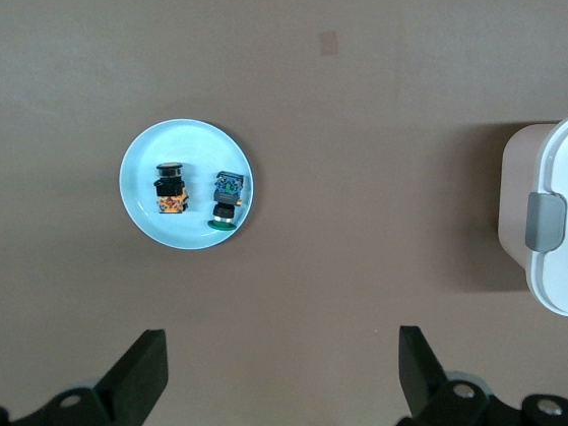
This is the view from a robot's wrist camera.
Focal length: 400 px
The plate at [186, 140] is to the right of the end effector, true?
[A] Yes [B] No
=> [B]
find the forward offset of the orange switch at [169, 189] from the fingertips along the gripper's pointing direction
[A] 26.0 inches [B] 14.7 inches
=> [B]
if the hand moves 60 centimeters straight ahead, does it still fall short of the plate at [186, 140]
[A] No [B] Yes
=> [A]
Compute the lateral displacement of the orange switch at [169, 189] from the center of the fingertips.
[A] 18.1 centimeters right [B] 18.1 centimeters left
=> [B]
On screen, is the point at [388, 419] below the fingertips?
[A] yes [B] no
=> [A]
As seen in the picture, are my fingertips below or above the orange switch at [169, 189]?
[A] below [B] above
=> [A]
